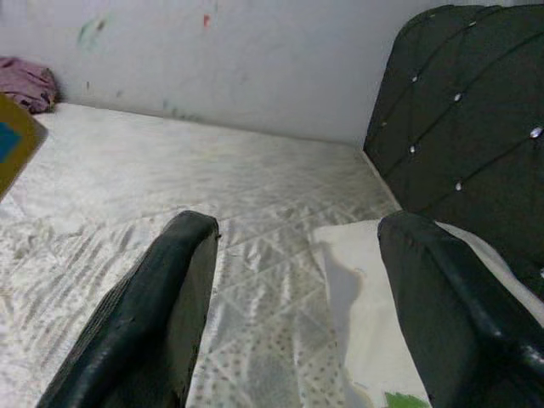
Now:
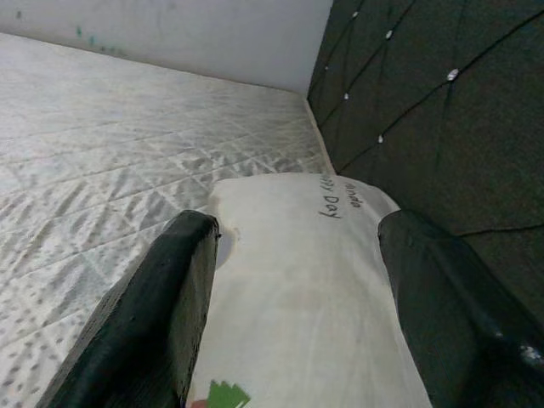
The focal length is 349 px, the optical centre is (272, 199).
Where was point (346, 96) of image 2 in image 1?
[412, 149]
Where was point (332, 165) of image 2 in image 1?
[404, 211]
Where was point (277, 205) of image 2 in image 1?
hidden
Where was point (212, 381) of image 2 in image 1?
[386, 393]
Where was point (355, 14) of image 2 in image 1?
[415, 78]
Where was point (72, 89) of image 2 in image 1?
[169, 153]
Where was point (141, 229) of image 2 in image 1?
[259, 271]
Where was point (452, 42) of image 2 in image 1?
[531, 105]
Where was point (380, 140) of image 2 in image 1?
[458, 188]
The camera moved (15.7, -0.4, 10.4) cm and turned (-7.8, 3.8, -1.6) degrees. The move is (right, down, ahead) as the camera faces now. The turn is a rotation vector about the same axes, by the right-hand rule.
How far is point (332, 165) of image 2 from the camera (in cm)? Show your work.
Match in image 1: (404, 211)
Lens distortion: small
With the camera's turn undone = (404, 211) rotated by (7.8, -3.8, 1.6) degrees = (379, 167)
Disparity in x = 379 - 332 = 47 px
Pixels from centre = 379 - 272 = 107 px
Depth = (focal length · move right - pixels from centre · move ahead) / disparity = (349 · 15.7 - 107 · 10.4) / 47 = (5479.3 - 1112.8) / 47 = 4366.5 / 47 = 92.9 cm
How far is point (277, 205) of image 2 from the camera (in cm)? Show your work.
Match in image 1: hidden, so can't triangulate
Depth ≈ 51.0 cm
